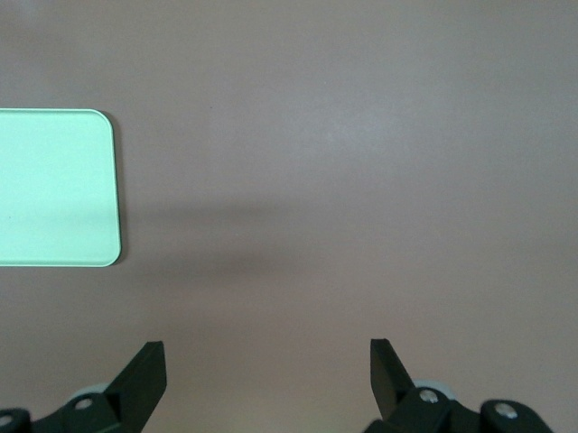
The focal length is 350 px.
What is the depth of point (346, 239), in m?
0.603
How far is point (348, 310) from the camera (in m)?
0.624
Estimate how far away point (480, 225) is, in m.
0.597
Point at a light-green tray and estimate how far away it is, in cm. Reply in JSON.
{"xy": [59, 203], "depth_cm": 59.3}
